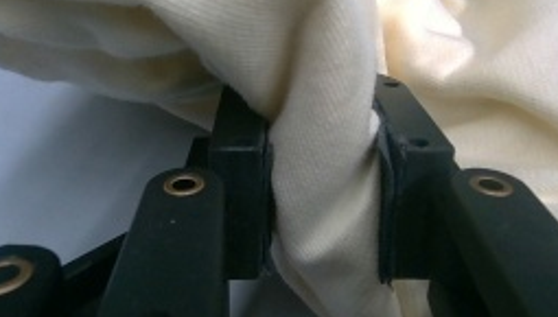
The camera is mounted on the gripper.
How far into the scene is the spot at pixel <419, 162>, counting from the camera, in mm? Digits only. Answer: 74
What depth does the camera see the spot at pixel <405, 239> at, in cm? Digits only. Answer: 8.0
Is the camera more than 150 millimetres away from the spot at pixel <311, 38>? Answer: No.
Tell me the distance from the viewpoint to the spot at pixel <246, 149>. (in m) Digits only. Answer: 0.076
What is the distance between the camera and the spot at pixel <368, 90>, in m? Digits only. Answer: 0.081
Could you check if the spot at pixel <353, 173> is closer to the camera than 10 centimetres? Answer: Yes.
